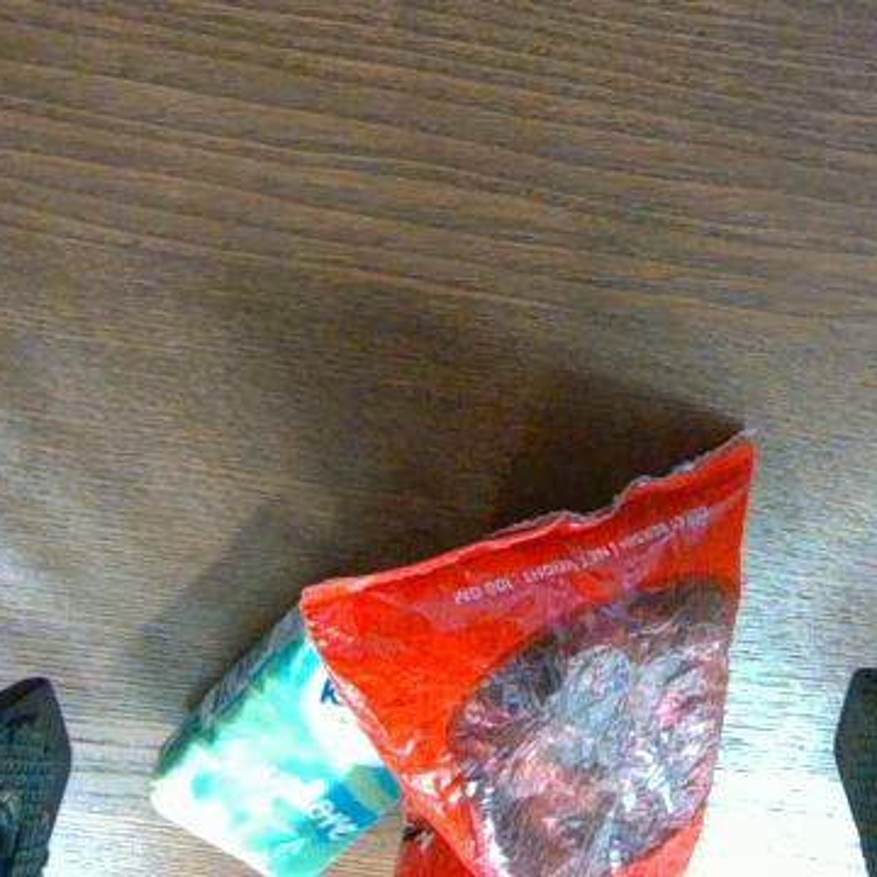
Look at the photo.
In the photo, the small green packet at x=274, y=783 is found to the left of the gripper.
For the fingertips to be even with the small green packet at x=274, y=783, the arm must advance 7 cm.
In the gripper's frame, the small green packet at x=274, y=783's up/down displacement from the approach line is 9 cm down.
For the fingertips to be even with the red snack bag at x=522, y=654, the arm must advance 5 cm.
